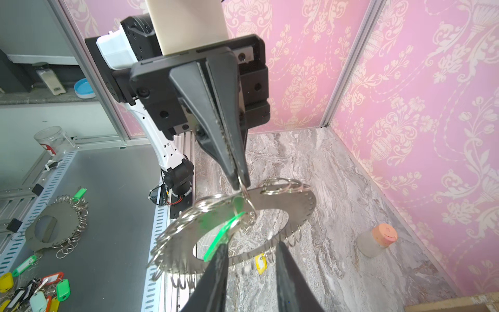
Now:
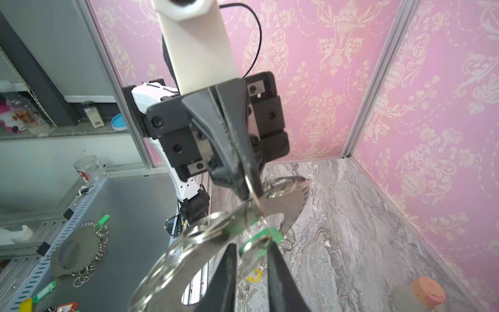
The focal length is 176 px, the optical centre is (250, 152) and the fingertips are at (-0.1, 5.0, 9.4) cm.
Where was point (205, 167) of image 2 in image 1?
[190, 128]
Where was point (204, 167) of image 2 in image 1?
[189, 128]
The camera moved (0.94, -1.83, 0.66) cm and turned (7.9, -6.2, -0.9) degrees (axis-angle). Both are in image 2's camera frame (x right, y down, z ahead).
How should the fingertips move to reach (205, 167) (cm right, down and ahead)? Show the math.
Match in image 1: (190, 128)
Lens distortion: small, but non-square pixels can throw off triangulation
Depth ≈ 15.8 cm
Right of the camera = (x − centre x) × depth ÷ focal length = (205 − 250) × 15.8 ÷ 176 = -4.0 cm
Down from the camera = (y − centre y) × depth ÷ focal length = (167 − 152) × 15.8 ÷ 176 = 1.3 cm
From the fingertips = (right, down, depth) − fingertips = (-4.0, 1.3, 15.8) − (-0.1, 5.0, 9.4) = (-3.9, -3.7, 6.4) cm
Is that point where the fingertips would close? no
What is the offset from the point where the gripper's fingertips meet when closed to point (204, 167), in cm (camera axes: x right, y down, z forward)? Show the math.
Match in image 1: (189, 128)
Lens distortion: small, but non-square pixels can throw off triangulation
Depth ≈ 15.8 cm
Right of the camera = (x − centre x) × depth ÷ focal length = (204 − 250) × 15.8 ÷ 176 = -4.1 cm
Down from the camera = (y − centre y) × depth ÷ focal length = (167 − 152) × 15.8 ÷ 176 = 1.3 cm
From the fingertips = (right, down, depth) − fingertips = (-4.1, 1.3, 15.8) − (-0.1, 5.0, 9.4) = (-4.0, -3.7, 6.4) cm
Is that point where the fingertips would close? no
